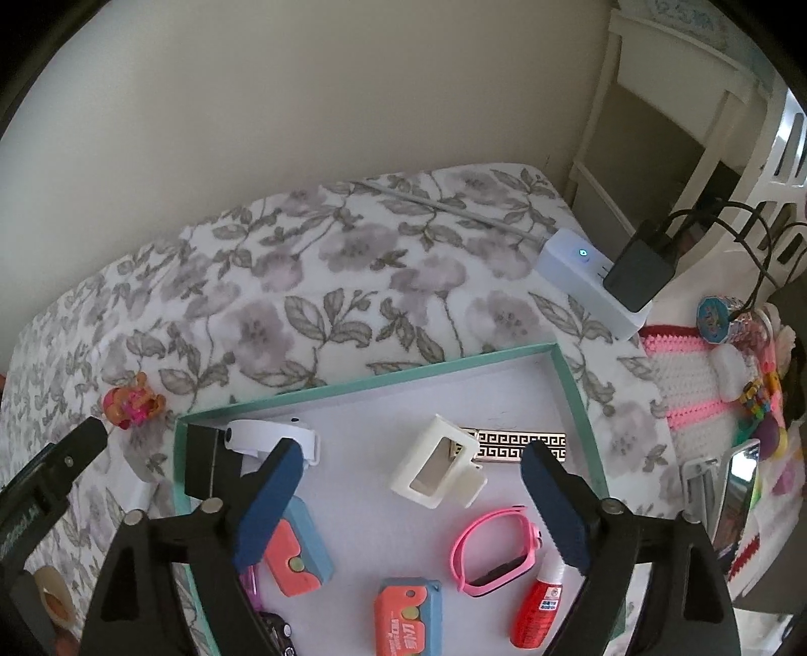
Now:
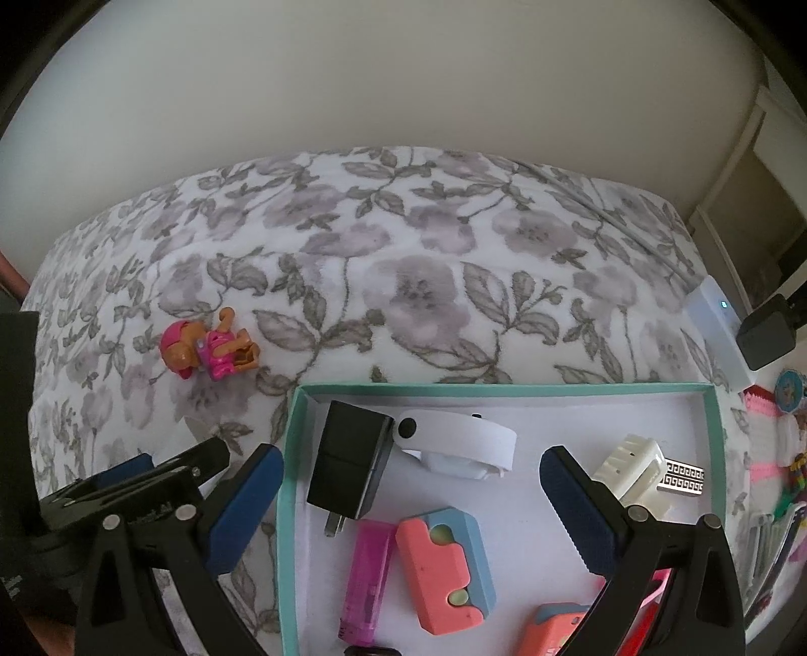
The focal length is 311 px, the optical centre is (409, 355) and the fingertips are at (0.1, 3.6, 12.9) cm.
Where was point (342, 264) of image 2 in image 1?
[204, 322]
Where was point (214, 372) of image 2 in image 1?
[135, 420]
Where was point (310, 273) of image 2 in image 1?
[187, 335]
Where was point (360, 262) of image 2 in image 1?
[216, 318]
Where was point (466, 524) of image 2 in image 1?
[288, 503]
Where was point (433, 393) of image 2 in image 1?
[257, 407]
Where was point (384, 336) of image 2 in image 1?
[235, 371]
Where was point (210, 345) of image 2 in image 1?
[130, 402]
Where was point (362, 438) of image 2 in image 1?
[204, 446]
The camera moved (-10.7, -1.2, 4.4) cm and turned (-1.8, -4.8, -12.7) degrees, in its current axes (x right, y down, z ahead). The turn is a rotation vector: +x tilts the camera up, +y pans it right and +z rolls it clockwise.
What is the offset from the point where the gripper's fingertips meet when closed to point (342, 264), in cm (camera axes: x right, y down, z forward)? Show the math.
In image 1: (204, 322)
Lens distortion: too large to triangulate
Depth ≈ 20.7 cm
Right of the camera ≈ -4.7 cm
Down from the camera ≈ -6.4 cm
From the fingertips = (right, down, depth) − fingertips = (-4.7, -6.4, 20.7) − (0.1, 3.6, 12.9) = (-4.8, -10.0, 7.8) cm
Is that point where the fingertips would close? no
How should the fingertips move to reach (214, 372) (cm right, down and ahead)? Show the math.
In image 1: (135, 420)
Lens distortion: too large to triangulate
Depth ≈ 16.0 cm
Right of the camera ≈ -11.7 cm
Down from the camera ≈ 1.0 cm
From the fingertips = (right, down, depth) − fingertips = (-11.7, 1.0, 16.0) − (0.1, 3.6, 12.9) = (-11.8, -2.6, 3.1) cm
Is that point where the fingertips would close? no
